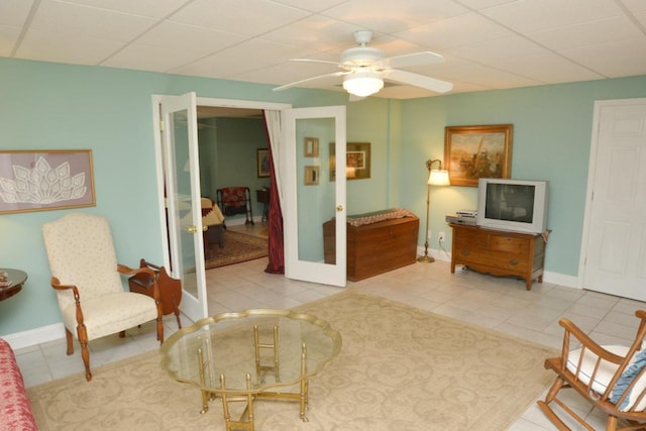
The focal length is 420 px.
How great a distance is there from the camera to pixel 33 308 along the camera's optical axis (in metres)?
3.49

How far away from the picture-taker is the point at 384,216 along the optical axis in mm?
5574

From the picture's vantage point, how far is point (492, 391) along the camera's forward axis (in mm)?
2760

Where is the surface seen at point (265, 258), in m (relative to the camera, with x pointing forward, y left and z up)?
(6.20, 0.85, -0.65)

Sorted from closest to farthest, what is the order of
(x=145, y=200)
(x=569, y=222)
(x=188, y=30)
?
(x=188, y=30), (x=145, y=200), (x=569, y=222)

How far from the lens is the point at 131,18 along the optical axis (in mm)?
2289

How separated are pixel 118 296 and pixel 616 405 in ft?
11.1

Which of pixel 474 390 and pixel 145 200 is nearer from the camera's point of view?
pixel 474 390

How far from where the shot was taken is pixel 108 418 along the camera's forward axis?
252 cm

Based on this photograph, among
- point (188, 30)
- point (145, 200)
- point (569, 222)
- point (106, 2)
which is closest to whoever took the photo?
point (106, 2)

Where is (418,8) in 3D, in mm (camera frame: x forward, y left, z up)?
(2146, -492, 1067)

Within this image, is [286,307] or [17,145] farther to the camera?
[286,307]

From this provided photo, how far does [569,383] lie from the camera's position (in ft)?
7.52

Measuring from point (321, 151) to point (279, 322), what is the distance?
2.57 m

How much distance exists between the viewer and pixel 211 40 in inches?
110

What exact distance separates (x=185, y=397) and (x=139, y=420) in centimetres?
30

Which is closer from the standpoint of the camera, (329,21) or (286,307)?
(329,21)

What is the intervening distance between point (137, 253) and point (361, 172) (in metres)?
3.15

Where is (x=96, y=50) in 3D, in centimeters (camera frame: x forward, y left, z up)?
(300, 164, 119)

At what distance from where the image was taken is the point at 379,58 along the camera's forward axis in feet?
8.07

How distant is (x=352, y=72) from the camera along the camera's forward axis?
2.61 m

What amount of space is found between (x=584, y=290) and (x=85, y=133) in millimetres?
5378

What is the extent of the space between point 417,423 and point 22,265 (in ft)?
10.7
